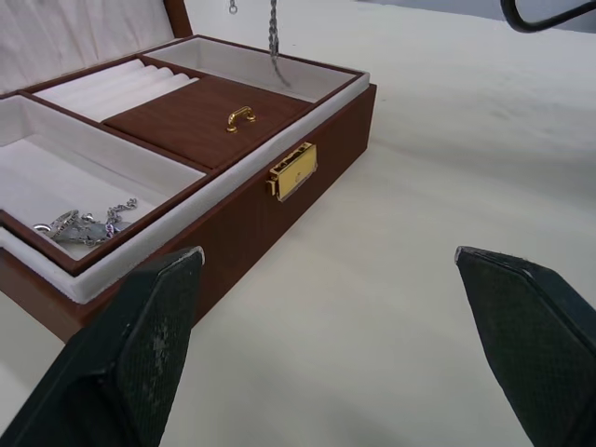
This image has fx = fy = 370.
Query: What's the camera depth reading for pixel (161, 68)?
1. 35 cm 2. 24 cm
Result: 2. 24 cm
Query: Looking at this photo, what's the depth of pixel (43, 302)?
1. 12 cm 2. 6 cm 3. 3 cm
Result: 1. 12 cm
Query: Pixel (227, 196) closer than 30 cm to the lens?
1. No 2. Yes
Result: 2. Yes
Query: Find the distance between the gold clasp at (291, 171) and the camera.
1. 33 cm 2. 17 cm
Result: 2. 17 cm
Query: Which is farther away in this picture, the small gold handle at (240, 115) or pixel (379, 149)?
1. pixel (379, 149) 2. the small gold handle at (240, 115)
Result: 1. pixel (379, 149)
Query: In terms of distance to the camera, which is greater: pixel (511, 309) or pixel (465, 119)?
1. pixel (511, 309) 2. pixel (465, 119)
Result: 2. pixel (465, 119)
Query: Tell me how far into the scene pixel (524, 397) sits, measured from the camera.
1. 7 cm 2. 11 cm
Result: 1. 7 cm
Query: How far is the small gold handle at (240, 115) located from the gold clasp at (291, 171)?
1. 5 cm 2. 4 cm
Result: 2. 4 cm
